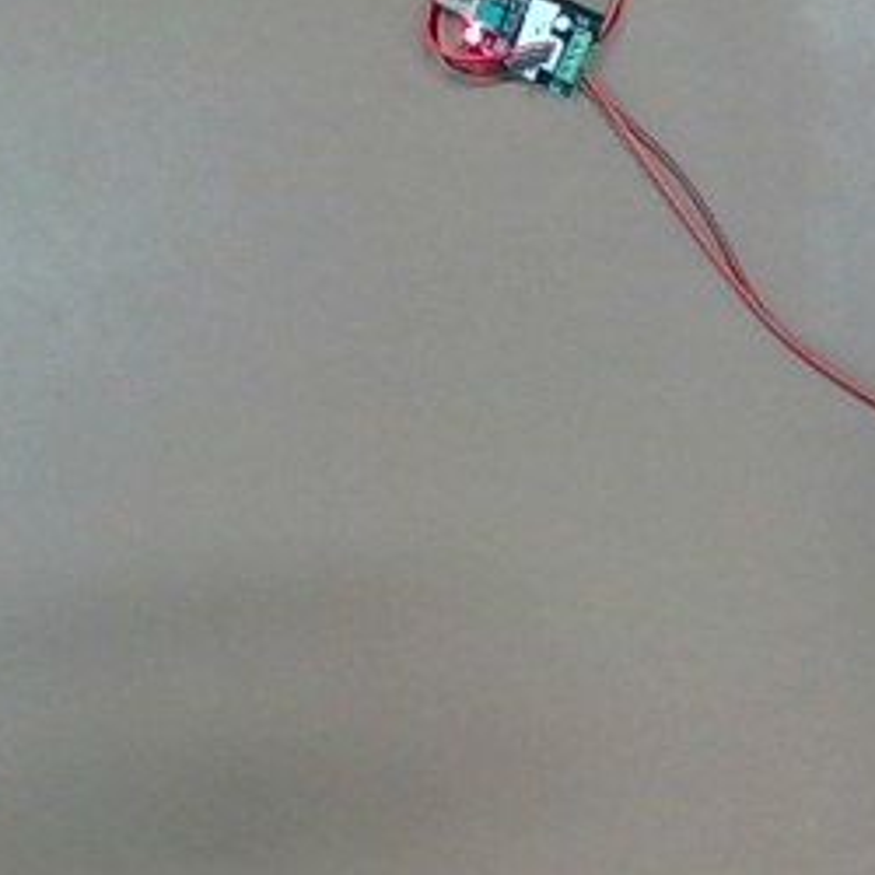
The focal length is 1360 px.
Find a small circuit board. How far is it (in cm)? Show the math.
Position in the image: (519, 19)
Endpoints: (475, 7), (586, 59)
Apparent size = sqrt((586 - 475)^2 + (59 - 7)^2) = 123 px
Actual size ≈ 4.9 cm
Distance = focal length * actual size / apparent size = 1360 * 4.9 / 123 = 54.2 cm
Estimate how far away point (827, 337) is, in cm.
56.3
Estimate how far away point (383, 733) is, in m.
0.598
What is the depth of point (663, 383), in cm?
56.9
